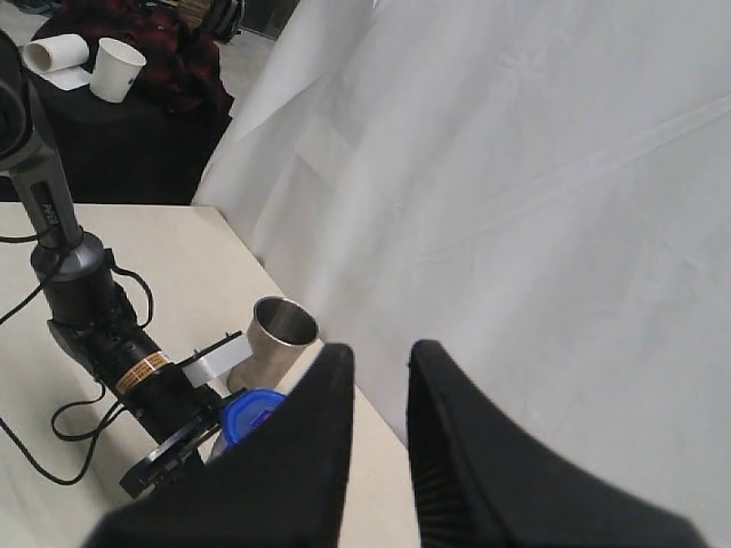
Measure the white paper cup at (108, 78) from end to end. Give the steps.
True span ≈ 9.9 cm
Opposite edges: (99, 97), (125, 45)
Apparent span = √((125 − 99)² + (97 − 45)²) = 58 px
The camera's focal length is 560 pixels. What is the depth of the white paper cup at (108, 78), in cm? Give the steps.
Depth = focal length × true span ÷ apparent span = 560 × 9.9 ÷ 58 = 95.6 cm
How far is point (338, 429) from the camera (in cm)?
8.4
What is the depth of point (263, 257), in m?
0.999
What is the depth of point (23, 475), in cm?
52.5
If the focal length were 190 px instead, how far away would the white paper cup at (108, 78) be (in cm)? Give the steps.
Depth = focal length × true span ÷ apparent span = 190 × 9.9 ÷ 58 = 32.4 cm
